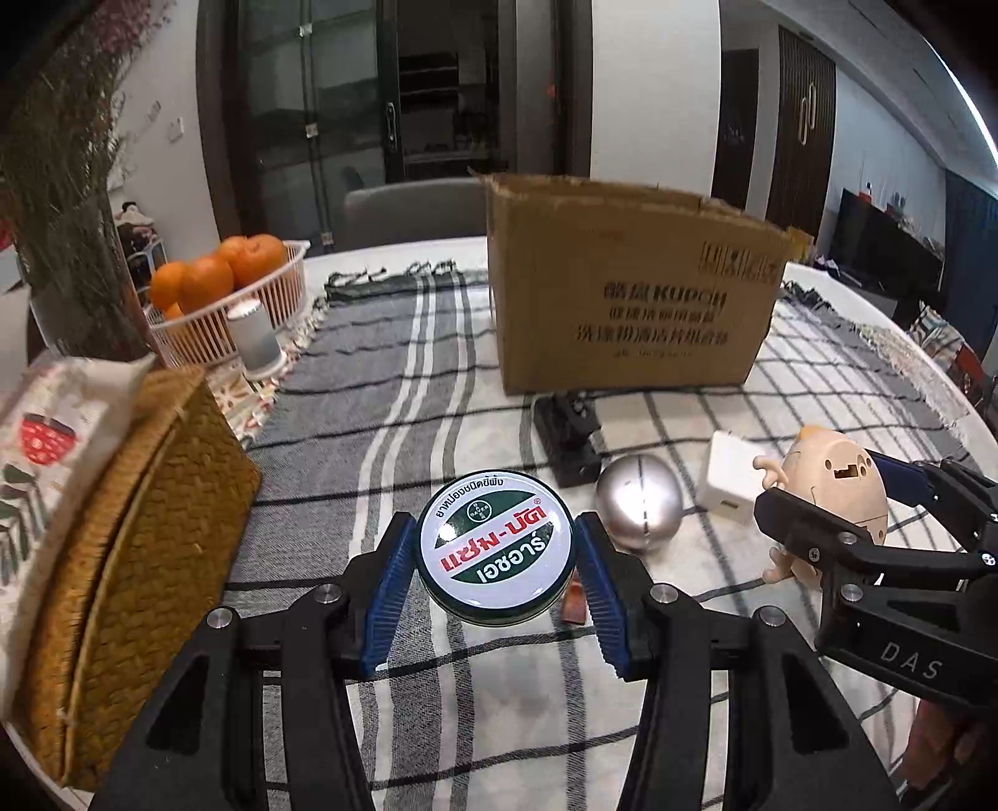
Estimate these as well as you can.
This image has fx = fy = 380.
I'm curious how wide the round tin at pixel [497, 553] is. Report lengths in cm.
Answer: ~4.5 cm
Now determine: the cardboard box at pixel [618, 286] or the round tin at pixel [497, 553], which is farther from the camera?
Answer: The cardboard box
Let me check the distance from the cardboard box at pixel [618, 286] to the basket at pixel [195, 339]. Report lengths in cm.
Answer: ~42.4 cm
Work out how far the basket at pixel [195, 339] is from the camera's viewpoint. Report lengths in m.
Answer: ~0.323 m
